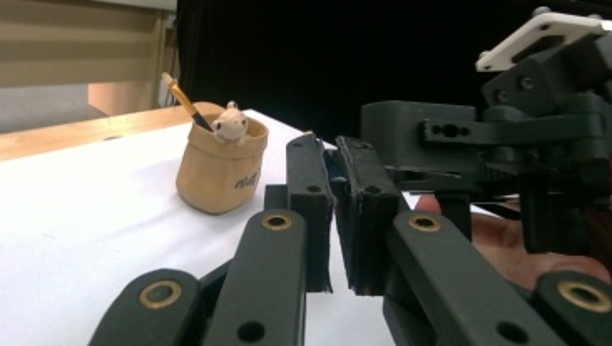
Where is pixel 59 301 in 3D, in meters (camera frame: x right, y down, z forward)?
(-0.154, 0.081, 0.221)

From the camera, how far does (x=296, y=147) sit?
0.109 metres

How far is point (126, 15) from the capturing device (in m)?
1.573

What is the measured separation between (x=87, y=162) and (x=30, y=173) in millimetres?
51

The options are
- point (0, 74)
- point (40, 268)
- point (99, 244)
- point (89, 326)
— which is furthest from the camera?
point (0, 74)

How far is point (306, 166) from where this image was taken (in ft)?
0.314

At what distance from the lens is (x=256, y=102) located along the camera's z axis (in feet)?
4.274

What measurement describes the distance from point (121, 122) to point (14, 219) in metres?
0.270

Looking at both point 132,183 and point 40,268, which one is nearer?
point 40,268

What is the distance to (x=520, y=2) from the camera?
0.928 m

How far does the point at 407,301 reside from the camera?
0.079 m

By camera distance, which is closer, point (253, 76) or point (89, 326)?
point (89, 326)

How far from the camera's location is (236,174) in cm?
33.3

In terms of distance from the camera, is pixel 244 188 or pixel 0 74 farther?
pixel 0 74

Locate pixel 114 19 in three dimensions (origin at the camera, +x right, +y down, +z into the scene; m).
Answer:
(-0.843, -0.677, 1.537)

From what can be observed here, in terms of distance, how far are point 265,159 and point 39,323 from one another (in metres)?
0.312

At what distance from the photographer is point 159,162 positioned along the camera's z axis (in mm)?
401

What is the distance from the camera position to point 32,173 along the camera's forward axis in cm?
32.6

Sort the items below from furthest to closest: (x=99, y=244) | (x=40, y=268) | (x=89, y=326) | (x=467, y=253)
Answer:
(x=99, y=244), (x=40, y=268), (x=89, y=326), (x=467, y=253)

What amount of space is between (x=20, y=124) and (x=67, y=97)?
476mm

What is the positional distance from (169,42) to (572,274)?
6.505 ft

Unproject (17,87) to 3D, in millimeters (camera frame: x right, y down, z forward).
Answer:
(-1112, -329, 1333)

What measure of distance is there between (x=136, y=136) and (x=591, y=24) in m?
0.442
